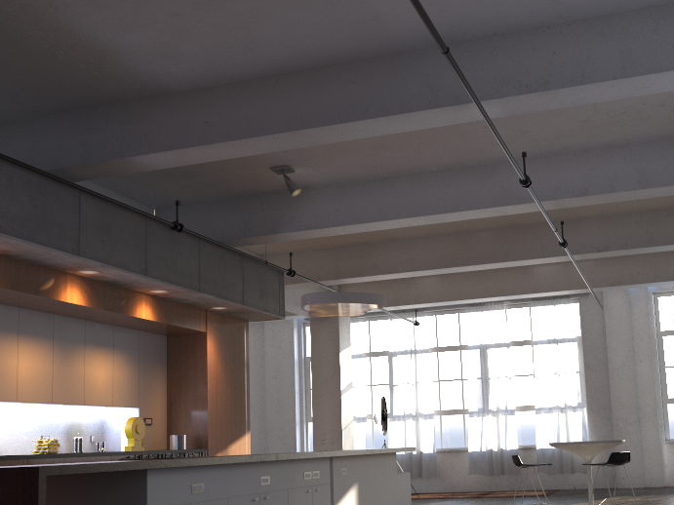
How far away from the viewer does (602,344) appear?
54.6 feet

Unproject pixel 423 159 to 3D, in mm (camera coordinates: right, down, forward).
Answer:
(920, -980, 9183)

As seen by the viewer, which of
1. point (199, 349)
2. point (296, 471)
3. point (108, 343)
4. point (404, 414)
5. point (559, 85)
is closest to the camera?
point (559, 85)

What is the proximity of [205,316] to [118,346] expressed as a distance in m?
1.17

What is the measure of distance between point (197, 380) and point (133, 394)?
82cm

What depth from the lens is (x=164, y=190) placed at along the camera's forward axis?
33.1 feet

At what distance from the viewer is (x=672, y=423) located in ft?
52.8

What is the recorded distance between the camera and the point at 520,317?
1746 cm

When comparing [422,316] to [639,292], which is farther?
[422,316]

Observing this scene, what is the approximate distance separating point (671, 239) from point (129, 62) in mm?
7525

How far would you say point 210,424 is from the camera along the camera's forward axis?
10323mm

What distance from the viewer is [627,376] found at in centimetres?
1620

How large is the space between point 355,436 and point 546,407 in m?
4.10

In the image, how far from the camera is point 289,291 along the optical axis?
46.7 feet

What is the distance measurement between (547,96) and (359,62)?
4.89ft

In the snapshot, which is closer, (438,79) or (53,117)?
(438,79)

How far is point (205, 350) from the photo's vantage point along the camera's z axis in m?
10.5

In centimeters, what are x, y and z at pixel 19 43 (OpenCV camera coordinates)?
(-227, -149, 655)

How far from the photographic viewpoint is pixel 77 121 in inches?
305

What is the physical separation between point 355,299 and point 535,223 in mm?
3287

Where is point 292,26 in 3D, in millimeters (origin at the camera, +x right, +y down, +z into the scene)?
(-313, -1599, 6329)

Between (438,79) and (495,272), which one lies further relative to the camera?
(495,272)

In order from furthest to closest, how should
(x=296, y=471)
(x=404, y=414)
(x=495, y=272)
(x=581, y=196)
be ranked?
(x=404, y=414) → (x=495, y=272) → (x=581, y=196) → (x=296, y=471)
